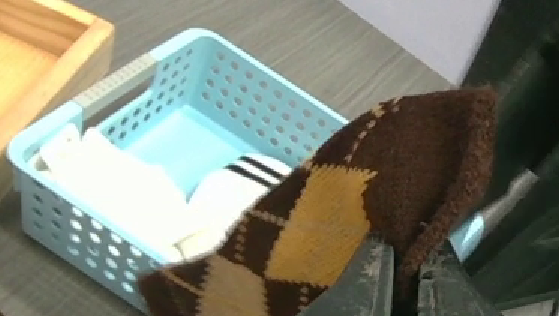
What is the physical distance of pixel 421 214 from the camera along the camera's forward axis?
133 mm

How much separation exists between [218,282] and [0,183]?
13.14 inches

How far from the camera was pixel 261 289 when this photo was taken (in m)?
0.190

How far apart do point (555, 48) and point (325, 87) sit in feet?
1.821

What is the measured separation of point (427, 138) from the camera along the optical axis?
136 mm

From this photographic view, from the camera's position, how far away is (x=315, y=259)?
6.53 inches

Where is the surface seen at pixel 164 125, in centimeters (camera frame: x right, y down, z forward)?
(-9.6, -2.8, 59.6)

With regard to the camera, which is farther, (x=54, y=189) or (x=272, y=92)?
(x=272, y=92)

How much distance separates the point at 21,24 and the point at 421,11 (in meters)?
0.441

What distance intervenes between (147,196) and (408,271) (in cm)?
41.1

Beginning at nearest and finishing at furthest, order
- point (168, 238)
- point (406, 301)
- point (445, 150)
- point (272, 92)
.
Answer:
1. point (406, 301)
2. point (445, 150)
3. point (168, 238)
4. point (272, 92)

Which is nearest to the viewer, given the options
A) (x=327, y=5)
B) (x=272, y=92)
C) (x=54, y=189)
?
(x=54, y=189)

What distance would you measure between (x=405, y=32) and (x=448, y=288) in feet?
2.471

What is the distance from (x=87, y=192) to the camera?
0.479m

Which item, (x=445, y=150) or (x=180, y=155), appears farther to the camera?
(x=180, y=155)

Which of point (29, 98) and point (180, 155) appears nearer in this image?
point (29, 98)

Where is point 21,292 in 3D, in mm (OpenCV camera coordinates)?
(-164, 89, 464)

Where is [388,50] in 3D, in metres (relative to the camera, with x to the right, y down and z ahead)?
(0.137, -0.134, 0.796)

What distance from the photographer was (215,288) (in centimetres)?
20.7

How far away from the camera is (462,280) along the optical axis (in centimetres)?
10.7

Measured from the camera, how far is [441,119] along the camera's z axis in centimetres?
13.4

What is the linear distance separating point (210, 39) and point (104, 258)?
211mm

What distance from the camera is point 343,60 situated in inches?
29.62
